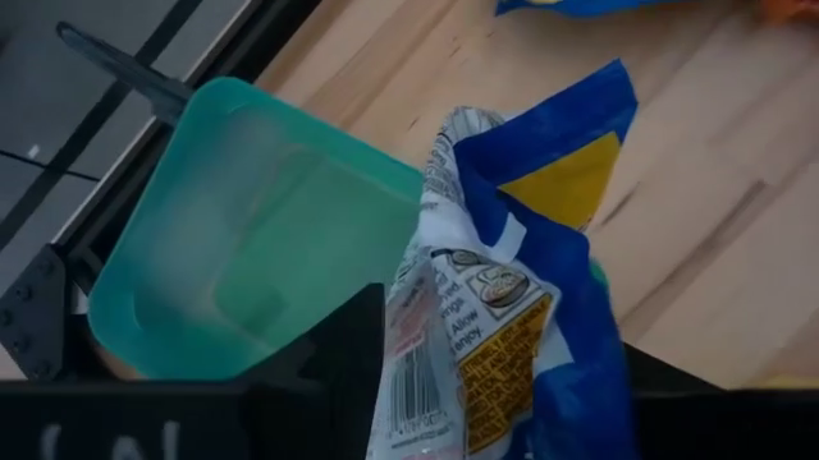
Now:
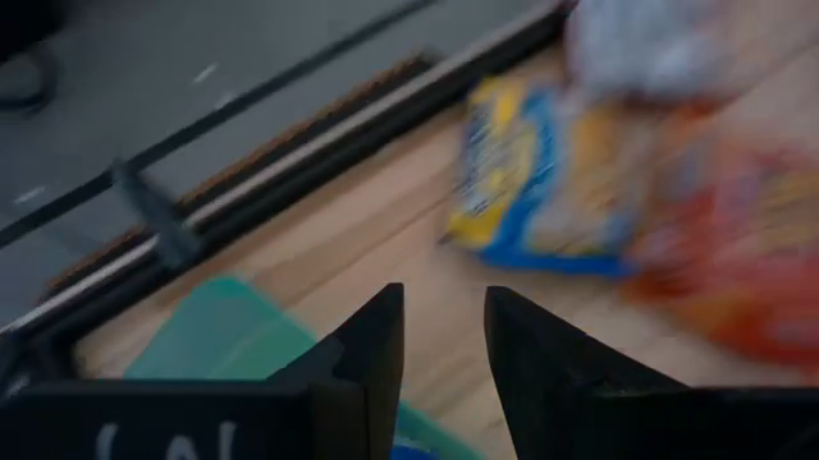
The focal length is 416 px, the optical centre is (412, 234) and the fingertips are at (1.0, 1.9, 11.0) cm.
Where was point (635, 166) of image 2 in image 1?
out of view
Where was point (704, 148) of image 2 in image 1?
out of view
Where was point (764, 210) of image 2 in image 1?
out of view
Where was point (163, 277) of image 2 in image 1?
[169, 136]
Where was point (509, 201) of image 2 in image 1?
out of view
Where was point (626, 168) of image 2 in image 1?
out of view
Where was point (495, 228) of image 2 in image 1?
out of view
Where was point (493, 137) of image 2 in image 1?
out of view
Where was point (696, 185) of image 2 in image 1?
out of view
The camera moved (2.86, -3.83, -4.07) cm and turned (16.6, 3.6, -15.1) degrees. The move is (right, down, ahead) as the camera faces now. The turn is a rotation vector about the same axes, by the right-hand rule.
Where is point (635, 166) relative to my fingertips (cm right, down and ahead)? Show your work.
Match in image 1: out of view, so can't triangulate
Estimated depth: about 28.6 cm
Right of the camera = (x - centre x) * depth / focal length = (635 - 412) * 28.6 / 416 = 15.3 cm
Down from the camera = (y - centre y) * depth / focal length = (166 - 234) * 28.6 / 416 = -4.7 cm
Offset = (right, down, depth) - fingertips = (15.3, -4.7, 28.6) - (1.0, 1.9, 11.0) = (14.3, -6.6, 17.6) cm
Between the fingers? no
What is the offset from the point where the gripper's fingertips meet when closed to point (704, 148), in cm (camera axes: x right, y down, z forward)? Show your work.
Match in image 1: out of view, so can't triangulate
Estimated depth: about 26.2 cm
Right of the camera: about 18.6 cm
Down from the camera: about -5.5 cm
Offset = (right, down, depth) - fingertips = (18.6, -5.5, 26.2) - (1.0, 1.9, 11.0) = (17.6, -7.4, 15.2) cm
Between the fingers? no
